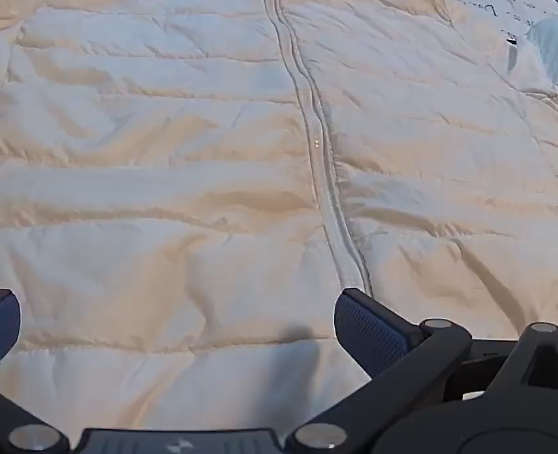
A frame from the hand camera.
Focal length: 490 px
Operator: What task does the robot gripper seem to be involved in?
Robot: Handling or folding a garment
Operator: Say whether the point at (x=217, y=113) is located less than 40cm from the camera that shot this. Return a boolean.
Robot: true
Operator: Find the distance between the cream quilted jacket at (x=159, y=109) and the camera. In centimetres, please. Tell me briefly.
Robot: 24.3cm or so.
Operator: Work out how far the point at (x=235, y=240) is from the camera's viewpoint. In centimetres, please. Tell me briefly.
Robot: The camera is 21.3cm from the point at (x=235, y=240).
Operator: Estimate depth: the point at (x=155, y=66). In centimetres, please. Tell me briefly.
Robot: Close to 26.8cm.
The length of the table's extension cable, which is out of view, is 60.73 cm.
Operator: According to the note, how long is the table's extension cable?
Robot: 60.73 cm
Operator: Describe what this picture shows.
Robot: A dark gripper with two fingers is held over a pale, quilted, padded garment with a zipper running down it, spread out flat.
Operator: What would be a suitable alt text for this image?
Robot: A black gripper hovers above a cream quilted garment with a zipper.
